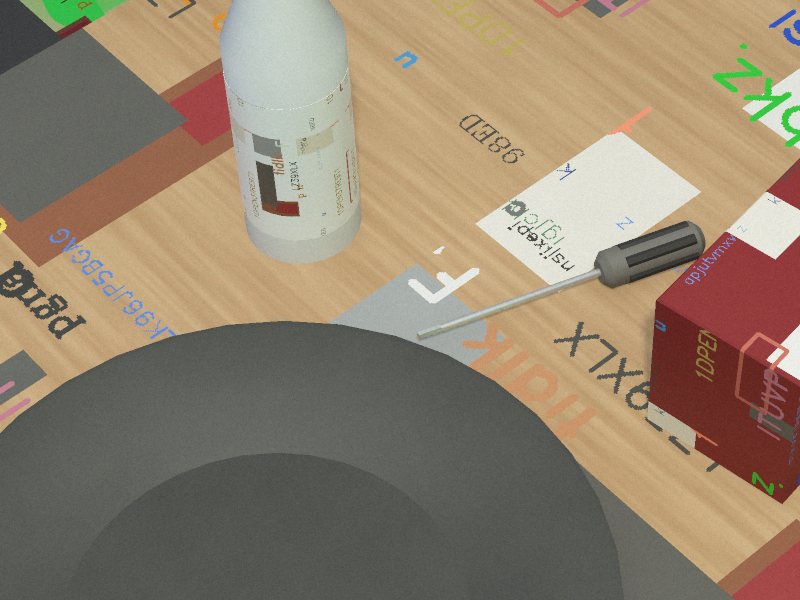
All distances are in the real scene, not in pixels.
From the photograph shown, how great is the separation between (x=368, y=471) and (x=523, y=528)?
0.07 metres

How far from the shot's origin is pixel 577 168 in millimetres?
946

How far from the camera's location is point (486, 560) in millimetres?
810

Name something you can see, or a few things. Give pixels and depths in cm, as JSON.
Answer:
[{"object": "screwdriver", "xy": [612, 267], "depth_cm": 88.8}]

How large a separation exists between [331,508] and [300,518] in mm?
13

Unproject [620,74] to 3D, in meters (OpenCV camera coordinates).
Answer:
(0.100, -0.102, 0.982)

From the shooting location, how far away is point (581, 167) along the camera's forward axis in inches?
37.25

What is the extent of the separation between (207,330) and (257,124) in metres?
0.09

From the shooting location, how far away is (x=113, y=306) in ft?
2.98

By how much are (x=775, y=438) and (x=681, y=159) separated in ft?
0.60

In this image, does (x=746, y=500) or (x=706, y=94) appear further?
(x=706, y=94)

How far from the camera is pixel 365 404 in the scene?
0.85 metres

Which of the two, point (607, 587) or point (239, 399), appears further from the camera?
point (239, 399)

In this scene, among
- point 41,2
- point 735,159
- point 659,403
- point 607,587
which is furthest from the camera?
point 41,2

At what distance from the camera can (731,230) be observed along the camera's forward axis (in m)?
0.82

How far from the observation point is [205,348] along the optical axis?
86.9 cm

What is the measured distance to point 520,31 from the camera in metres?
1.00

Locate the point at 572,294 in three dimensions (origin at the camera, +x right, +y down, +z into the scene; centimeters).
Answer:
(7.2, -0.2, 90.0)
